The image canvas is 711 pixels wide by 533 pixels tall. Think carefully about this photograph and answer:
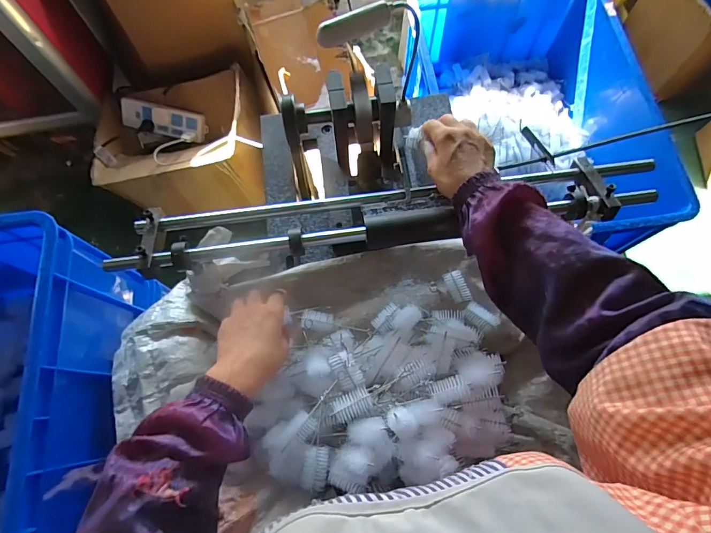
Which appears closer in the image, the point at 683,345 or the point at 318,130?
the point at 683,345

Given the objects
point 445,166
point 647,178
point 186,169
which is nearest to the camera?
point 445,166

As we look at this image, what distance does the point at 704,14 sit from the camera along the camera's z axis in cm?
106.8

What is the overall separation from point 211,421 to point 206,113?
3.504 feet

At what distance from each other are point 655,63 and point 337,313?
1.366 meters

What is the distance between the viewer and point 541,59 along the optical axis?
1.039 m

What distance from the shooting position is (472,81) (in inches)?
38.03

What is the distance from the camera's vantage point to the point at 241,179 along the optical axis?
3.689 feet

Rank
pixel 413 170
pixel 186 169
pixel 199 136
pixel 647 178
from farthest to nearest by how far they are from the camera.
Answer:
pixel 199 136
pixel 186 169
pixel 647 178
pixel 413 170

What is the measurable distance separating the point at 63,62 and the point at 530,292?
126.1 cm

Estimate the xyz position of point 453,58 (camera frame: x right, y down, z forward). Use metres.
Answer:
(0.247, -0.526, 1.036)

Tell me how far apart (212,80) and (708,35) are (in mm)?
1360

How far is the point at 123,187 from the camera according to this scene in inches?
44.96

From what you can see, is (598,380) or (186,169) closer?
(598,380)

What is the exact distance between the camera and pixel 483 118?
0.829m

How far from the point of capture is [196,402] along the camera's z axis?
362 millimetres

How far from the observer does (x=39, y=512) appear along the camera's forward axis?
44.0cm

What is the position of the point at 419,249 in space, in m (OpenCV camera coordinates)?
(0.090, -0.024, 0.579)

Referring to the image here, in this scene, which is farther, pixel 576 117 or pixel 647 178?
pixel 576 117

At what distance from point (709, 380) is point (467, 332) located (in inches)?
10.62

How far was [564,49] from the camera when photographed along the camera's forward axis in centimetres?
99.4

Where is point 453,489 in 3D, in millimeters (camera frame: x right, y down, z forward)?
(54, 122, 224)

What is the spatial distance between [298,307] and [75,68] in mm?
1048
